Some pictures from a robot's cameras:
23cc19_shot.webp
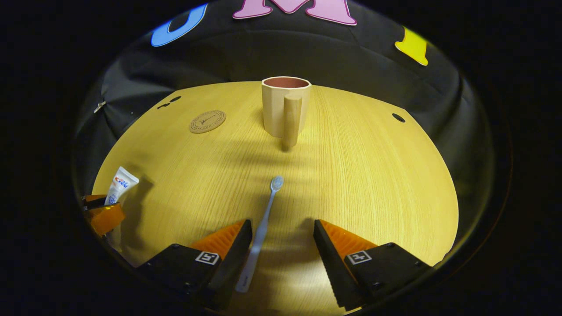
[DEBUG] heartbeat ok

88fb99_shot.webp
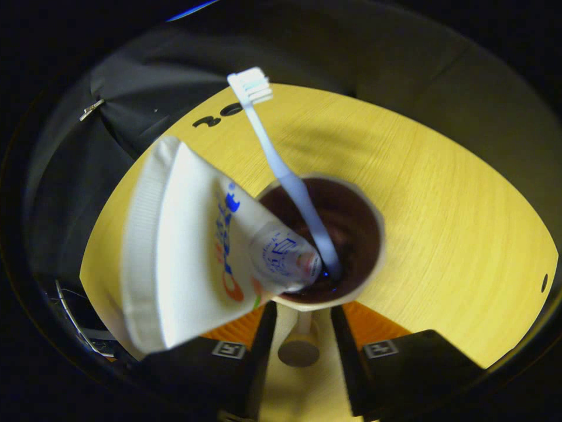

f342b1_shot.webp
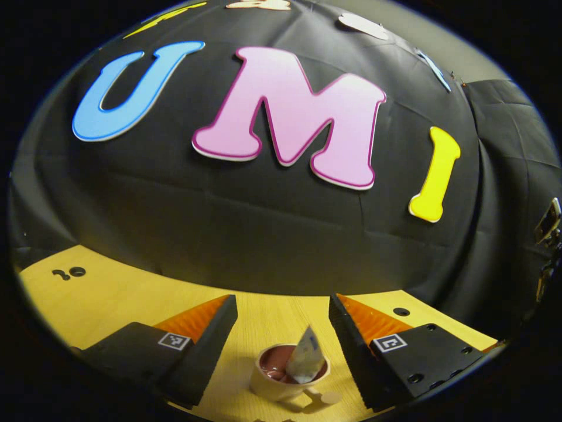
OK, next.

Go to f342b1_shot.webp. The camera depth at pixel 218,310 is 10.9 centimetres.
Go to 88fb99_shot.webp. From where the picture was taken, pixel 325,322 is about 14.3 centimetres away.
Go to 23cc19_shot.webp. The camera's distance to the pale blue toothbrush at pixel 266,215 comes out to 15.7 centimetres.
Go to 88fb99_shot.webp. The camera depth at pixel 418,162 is 20.0 centimetres.
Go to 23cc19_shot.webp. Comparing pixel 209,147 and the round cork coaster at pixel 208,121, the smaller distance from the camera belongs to pixel 209,147.
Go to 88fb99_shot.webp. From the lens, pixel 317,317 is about 14.6 centimetres away.
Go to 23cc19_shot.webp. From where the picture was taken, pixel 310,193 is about 17.9 centimetres away.
